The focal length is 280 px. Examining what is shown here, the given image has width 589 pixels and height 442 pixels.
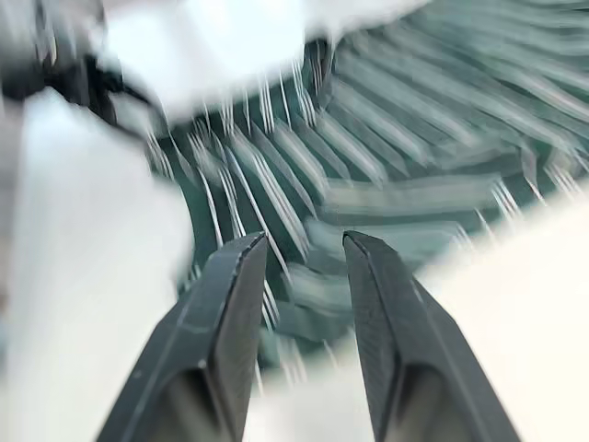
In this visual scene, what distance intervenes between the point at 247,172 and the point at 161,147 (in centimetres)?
11.6

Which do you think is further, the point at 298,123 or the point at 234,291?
the point at 298,123

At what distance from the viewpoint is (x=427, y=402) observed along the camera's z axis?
0.184ft

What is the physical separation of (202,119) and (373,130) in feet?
0.64

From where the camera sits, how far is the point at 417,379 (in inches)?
2.19

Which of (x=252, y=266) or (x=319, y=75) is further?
(x=319, y=75)

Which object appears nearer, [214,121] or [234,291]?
[234,291]

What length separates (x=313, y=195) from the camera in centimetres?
24.7

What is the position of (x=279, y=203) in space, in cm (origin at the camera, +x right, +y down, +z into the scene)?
(-1.7, -2.7, 24.9)

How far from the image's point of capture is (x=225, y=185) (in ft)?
0.90

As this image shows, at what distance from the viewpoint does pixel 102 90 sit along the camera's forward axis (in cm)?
26.3

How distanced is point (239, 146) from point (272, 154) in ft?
0.14

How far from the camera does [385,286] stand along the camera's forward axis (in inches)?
2.51

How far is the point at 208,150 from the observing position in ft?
0.99

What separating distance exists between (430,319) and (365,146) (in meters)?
0.23

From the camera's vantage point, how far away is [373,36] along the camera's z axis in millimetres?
344

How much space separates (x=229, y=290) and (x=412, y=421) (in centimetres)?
4.9

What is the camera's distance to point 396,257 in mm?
73

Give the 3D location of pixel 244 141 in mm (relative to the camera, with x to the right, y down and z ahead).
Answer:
(-57, -99, 299)

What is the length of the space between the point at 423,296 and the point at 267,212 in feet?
0.64

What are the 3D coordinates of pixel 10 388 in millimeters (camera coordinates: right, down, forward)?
(-243, 130, 229)
